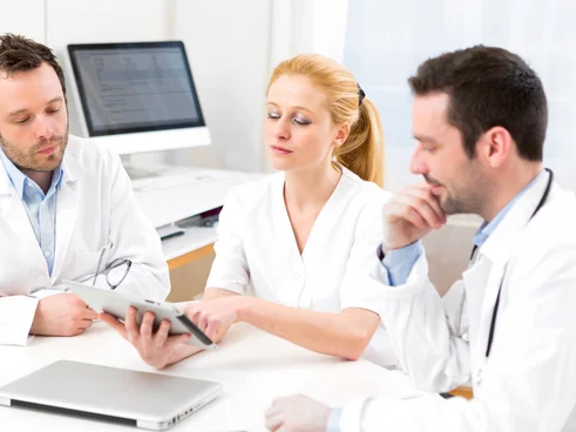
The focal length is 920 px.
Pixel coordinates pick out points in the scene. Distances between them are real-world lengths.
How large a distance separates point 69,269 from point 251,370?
2.14 ft

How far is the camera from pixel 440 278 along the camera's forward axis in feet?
11.0

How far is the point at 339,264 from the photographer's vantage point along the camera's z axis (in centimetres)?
202

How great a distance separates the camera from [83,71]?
335cm

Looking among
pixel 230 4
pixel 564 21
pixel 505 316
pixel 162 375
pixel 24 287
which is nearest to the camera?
pixel 505 316

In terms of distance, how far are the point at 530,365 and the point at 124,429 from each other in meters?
0.59

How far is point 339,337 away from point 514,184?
493 mm

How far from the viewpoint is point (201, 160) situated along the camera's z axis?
402 centimetres

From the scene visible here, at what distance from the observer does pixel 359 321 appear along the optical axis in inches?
69.9

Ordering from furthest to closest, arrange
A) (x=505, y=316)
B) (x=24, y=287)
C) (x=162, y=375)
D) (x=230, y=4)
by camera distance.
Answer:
(x=230, y=4)
(x=24, y=287)
(x=162, y=375)
(x=505, y=316)

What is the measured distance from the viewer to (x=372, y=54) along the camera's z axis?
3.58 meters

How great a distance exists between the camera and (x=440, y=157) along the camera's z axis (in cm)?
138

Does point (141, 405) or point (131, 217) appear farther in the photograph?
point (131, 217)

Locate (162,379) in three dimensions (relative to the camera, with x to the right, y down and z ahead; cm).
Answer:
(-21, 27, 151)

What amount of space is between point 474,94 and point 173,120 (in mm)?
2388

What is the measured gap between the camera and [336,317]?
5.72 ft

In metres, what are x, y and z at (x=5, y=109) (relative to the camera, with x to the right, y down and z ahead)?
(-0.62, -0.23, 2.00)

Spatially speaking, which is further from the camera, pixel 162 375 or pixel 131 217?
pixel 131 217

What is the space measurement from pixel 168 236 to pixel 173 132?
699mm

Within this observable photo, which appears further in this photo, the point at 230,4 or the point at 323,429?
the point at 230,4

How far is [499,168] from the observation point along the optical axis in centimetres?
135

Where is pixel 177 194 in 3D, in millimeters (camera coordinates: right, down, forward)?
(-393, -77, 3272)

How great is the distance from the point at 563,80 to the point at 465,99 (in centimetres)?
207
